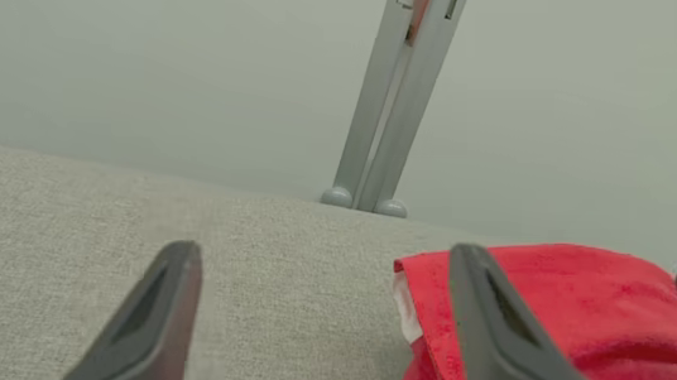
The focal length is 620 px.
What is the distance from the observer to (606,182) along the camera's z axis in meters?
0.797

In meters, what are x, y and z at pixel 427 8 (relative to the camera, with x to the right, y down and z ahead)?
(0.094, -0.193, 0.674)

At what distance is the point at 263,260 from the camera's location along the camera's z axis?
0.346 meters

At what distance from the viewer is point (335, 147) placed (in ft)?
2.424

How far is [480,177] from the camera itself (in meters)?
0.773

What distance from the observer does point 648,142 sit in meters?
0.776

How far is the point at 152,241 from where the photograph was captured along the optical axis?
333 mm

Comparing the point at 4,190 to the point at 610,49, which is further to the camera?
the point at 610,49

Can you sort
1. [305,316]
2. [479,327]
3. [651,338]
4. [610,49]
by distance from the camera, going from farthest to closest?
[610,49]
[305,316]
[651,338]
[479,327]

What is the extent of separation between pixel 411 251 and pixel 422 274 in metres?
0.157

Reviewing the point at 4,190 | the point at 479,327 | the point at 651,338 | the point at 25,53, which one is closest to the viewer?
the point at 479,327

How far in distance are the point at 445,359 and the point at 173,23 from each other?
0.529m

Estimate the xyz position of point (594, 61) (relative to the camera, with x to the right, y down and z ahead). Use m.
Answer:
(0.288, -0.145, 0.720)

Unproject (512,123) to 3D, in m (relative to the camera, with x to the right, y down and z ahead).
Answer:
(0.204, -0.078, 0.744)

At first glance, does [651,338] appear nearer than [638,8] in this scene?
Yes

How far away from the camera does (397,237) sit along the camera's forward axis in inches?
16.98

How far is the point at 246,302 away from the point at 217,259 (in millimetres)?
40

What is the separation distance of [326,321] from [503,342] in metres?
0.234

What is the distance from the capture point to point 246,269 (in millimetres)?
334

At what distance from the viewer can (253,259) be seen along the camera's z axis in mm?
346

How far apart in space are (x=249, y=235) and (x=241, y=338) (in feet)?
0.327

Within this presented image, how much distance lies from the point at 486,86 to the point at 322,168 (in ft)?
0.692

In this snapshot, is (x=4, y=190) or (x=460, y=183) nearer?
(x=4, y=190)
